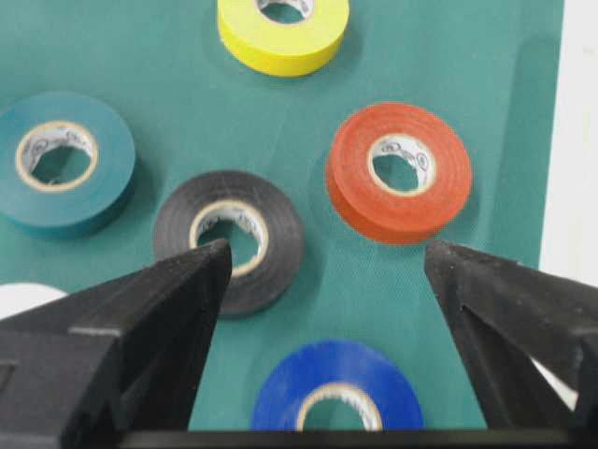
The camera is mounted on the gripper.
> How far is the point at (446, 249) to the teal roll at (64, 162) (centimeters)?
22.7
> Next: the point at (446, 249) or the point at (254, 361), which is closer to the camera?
point at (446, 249)
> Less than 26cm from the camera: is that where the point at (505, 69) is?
No.
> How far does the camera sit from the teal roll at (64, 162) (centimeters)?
30.6
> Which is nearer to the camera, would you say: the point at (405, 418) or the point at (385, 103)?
point at (405, 418)
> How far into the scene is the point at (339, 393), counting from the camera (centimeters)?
27.0
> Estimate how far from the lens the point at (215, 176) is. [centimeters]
29.4
